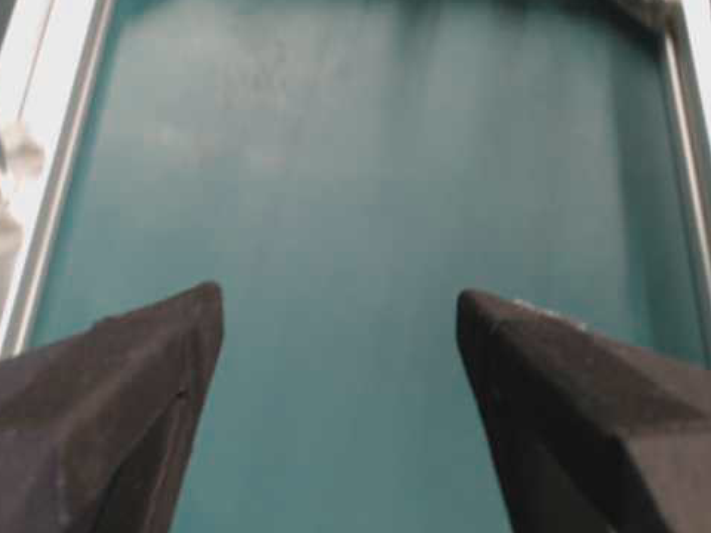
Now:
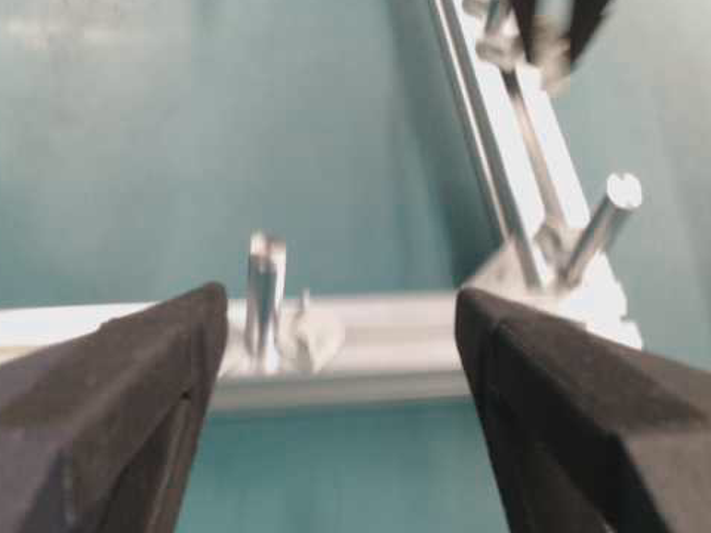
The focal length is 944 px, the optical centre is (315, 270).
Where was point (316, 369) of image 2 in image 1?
out of view
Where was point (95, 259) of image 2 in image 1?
[231, 490]
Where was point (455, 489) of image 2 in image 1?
out of view
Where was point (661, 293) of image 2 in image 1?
out of view
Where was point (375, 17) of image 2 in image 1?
[604, 159]
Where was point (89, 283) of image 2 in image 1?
[221, 525]
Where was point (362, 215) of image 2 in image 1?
hidden
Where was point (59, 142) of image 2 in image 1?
hidden
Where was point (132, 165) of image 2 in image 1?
[287, 352]
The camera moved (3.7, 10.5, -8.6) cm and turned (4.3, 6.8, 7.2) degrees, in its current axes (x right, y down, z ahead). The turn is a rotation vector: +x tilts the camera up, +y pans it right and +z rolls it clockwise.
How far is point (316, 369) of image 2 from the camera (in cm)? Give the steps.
Match in image 1: out of view, so can't triangulate
Estimated depth ~ 32.7 cm
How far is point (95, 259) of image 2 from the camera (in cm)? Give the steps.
Match in image 1: (231, 490)
Lens distortion: small
Corrected for the turn = (231, 490) rotated by (-4.3, -6.8, -7.2) degrees = (148, 587)
Disparity in y = 587 - 259 = 328 px
Pixels from centre = 587 - 270 = 317 px
Depth = (focal length * move down - pixels from centre * move ahead) / disparity = (944 * 10.5 - 317 * (-8.6)) / 328 = (9912 - (-2726.2)) / 328 = 12638.2 / 328 = 38.5 cm
